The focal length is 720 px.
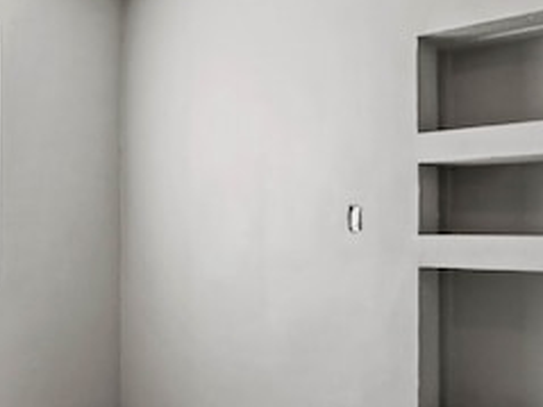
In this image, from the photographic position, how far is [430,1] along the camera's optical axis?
282cm

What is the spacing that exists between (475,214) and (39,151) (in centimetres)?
182

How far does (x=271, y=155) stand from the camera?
3155 millimetres

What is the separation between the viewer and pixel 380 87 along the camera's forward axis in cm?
290

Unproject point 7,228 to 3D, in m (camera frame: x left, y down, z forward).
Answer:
(1.15, 0.11, 3.01)

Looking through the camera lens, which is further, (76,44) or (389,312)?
(76,44)

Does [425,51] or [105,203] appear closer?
[425,51]

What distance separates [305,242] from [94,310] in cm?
112

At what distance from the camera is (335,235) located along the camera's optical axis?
9.80 feet

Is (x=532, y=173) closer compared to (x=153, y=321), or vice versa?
(x=532, y=173)

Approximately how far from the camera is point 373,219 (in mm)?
2903

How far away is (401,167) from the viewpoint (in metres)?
2.85

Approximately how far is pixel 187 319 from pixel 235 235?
0.48m

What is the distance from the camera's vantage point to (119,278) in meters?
3.61

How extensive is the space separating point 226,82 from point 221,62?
0.32 feet

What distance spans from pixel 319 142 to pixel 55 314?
1403 millimetres

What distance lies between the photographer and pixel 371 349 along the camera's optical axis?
289cm

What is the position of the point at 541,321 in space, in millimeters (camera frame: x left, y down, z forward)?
(-929, 432, 2904)

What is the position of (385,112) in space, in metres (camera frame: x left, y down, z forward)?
(-0.39, -0.33, 2.89)

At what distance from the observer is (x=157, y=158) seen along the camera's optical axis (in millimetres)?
3495
